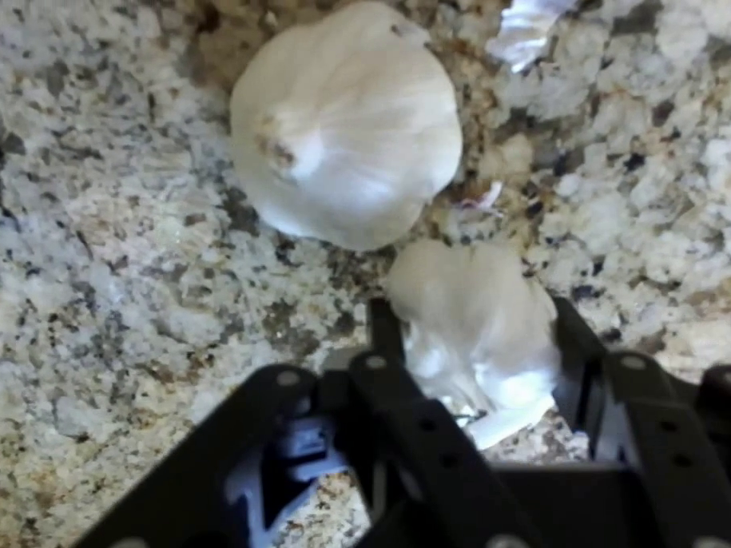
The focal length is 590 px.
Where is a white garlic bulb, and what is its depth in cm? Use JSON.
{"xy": [345, 122], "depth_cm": 13.2}
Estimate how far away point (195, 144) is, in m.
0.176
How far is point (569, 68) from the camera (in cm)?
16.4
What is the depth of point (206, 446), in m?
0.098
